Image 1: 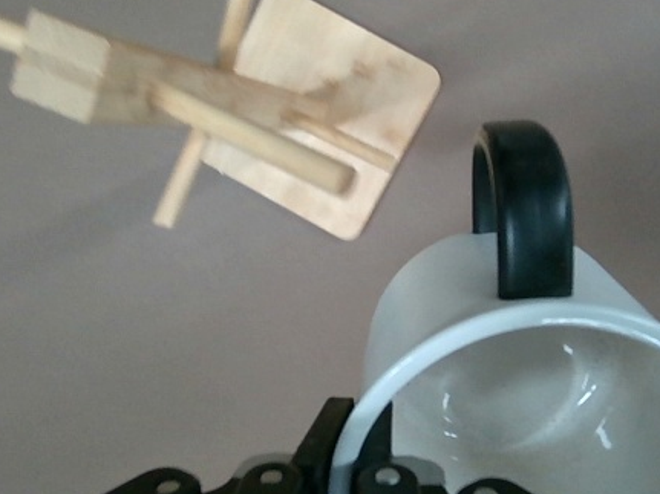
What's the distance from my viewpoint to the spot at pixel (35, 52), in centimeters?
17.3
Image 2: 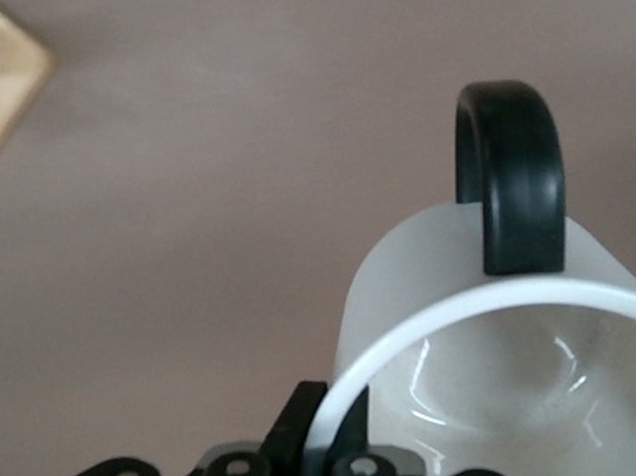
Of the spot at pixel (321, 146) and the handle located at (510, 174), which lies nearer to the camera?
handle located at (510, 174)
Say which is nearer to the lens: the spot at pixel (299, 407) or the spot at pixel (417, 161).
spot at pixel (299, 407)
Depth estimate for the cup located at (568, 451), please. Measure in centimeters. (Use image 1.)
19.3
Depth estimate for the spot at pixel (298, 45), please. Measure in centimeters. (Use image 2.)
46.7
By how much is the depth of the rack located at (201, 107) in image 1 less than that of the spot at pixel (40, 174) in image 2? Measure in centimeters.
32.9
